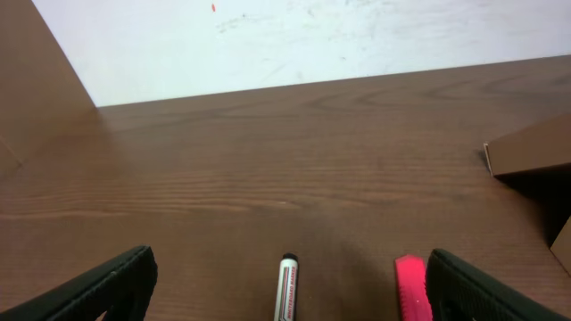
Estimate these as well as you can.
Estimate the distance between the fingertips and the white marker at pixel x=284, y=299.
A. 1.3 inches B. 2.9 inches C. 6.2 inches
C.
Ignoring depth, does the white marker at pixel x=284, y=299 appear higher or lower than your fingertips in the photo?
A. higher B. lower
B.
